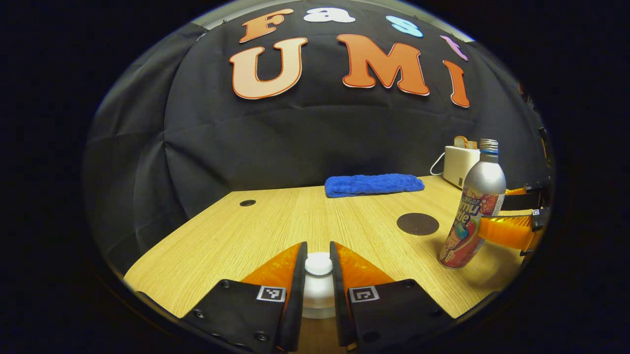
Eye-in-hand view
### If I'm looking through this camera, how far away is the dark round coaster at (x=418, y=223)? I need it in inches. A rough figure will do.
11

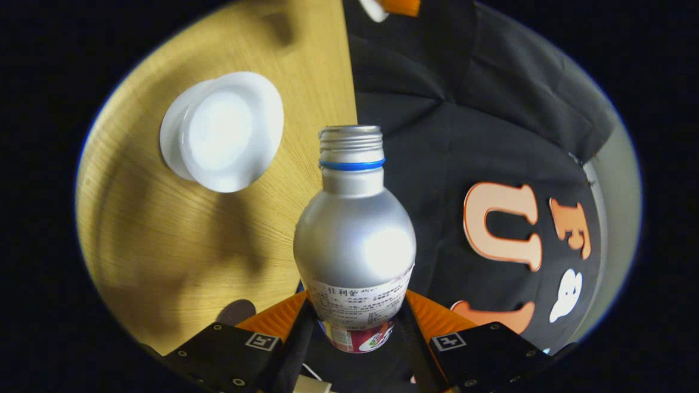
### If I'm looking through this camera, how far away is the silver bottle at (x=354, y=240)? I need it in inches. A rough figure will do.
3

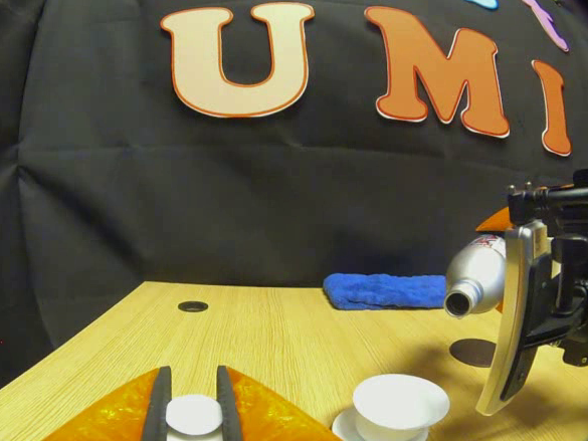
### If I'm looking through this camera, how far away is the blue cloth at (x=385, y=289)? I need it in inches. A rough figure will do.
25

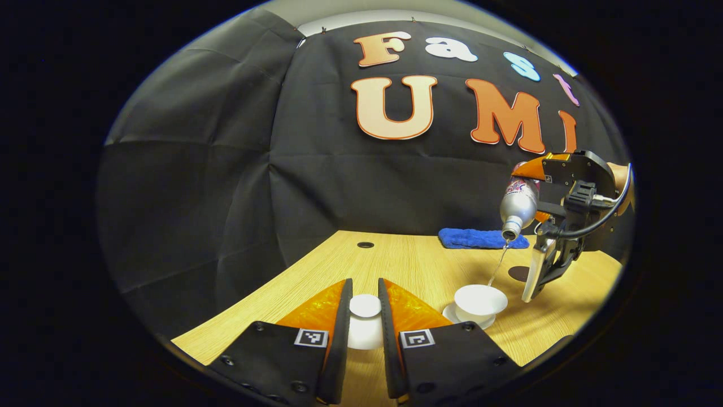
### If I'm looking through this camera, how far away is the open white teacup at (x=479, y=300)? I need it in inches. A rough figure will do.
7

